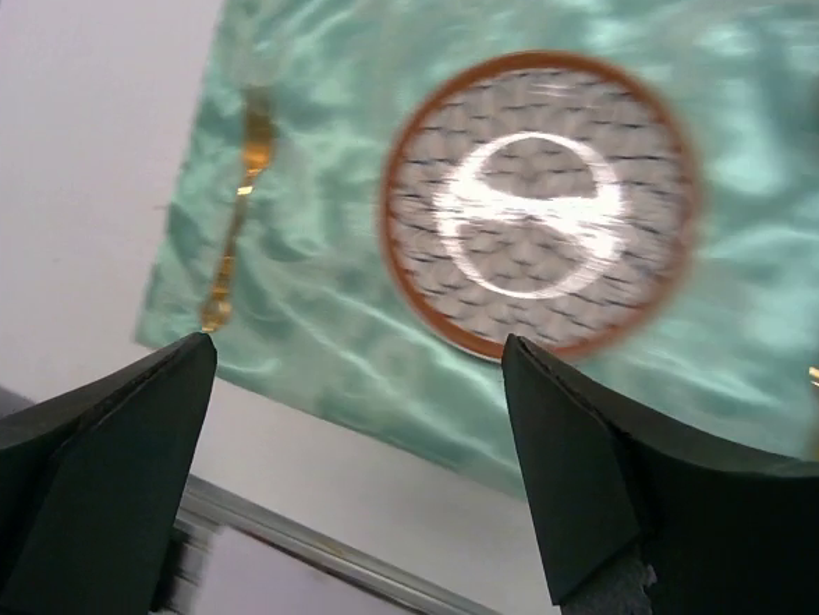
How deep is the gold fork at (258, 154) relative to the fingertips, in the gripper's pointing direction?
roughly 28.6 centimeters
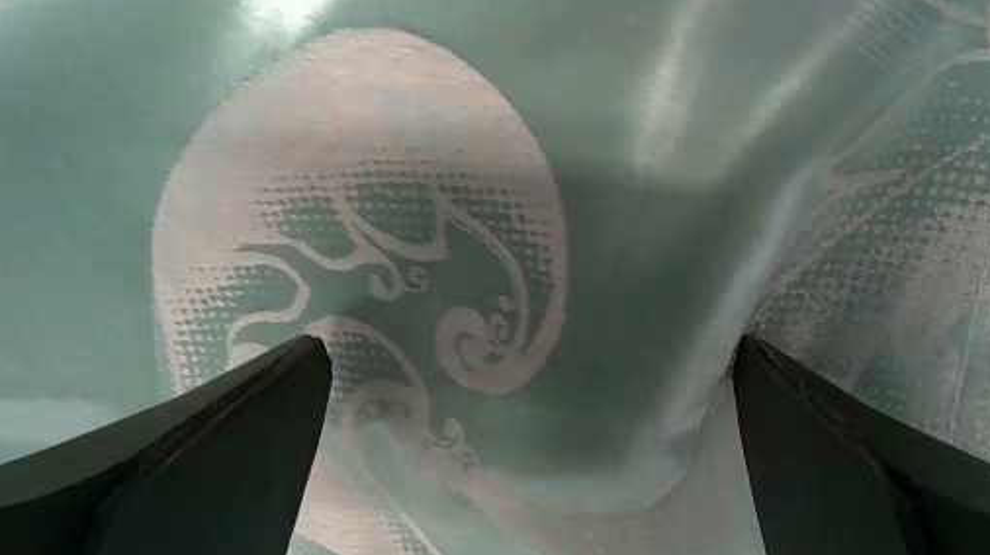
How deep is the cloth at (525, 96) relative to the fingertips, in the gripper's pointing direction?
roughly 1.9 centimeters
